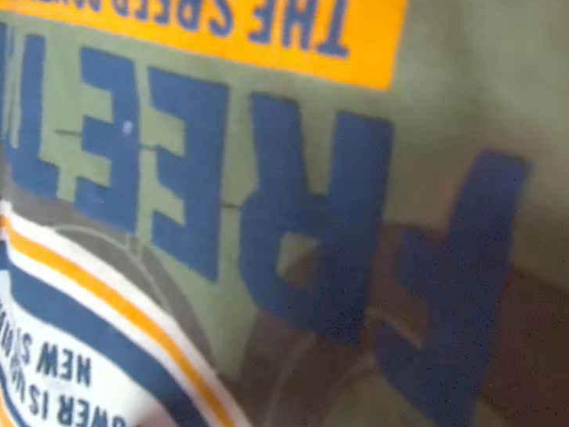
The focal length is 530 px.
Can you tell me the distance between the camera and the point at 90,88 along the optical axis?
3.97 inches

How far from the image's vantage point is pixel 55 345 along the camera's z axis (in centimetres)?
11.6

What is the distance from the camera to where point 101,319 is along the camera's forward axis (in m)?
0.108

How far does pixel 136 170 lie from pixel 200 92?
2.0 centimetres

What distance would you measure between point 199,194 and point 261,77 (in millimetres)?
22

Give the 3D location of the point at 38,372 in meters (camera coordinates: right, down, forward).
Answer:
(-0.052, 0.032, 0.119)

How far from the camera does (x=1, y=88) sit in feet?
0.397

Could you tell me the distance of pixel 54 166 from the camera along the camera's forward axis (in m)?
0.110

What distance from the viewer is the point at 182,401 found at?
0.099 metres

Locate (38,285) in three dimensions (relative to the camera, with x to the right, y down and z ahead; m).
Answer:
(-0.053, 0.014, 0.119)

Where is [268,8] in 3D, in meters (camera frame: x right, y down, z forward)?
(-0.002, -0.029, 0.079)

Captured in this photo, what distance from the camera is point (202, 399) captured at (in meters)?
0.097

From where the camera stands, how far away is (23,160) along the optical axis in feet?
0.385

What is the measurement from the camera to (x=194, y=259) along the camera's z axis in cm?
9.5
